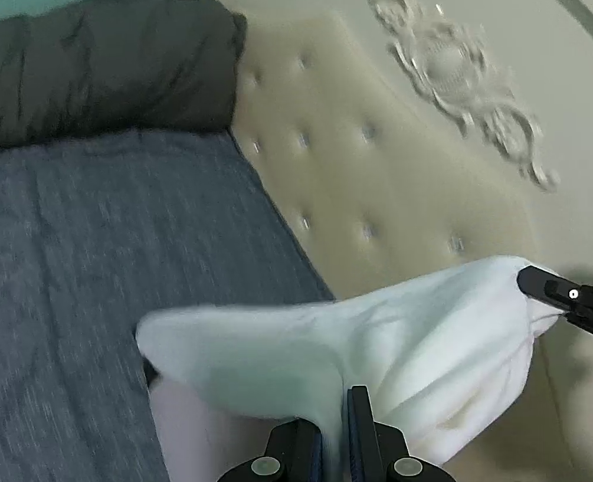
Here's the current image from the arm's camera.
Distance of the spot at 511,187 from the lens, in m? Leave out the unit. 0.352
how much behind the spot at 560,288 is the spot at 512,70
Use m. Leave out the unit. 0.134
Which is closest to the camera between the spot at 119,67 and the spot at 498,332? spot at 498,332
